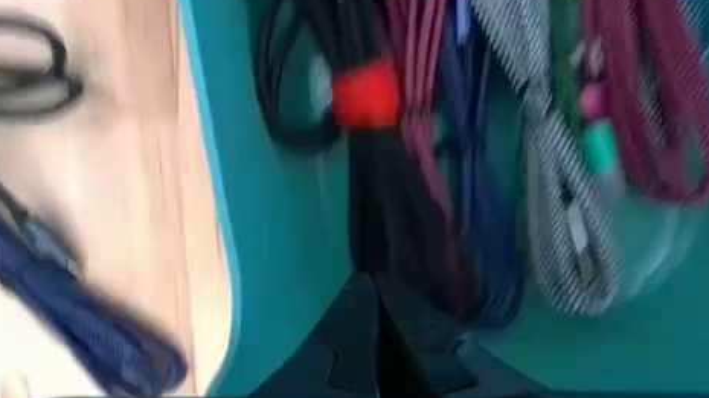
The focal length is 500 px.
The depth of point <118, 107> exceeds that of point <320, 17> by 0.035m.
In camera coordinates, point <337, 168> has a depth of 0.194m.
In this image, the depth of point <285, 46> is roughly 0.176m.
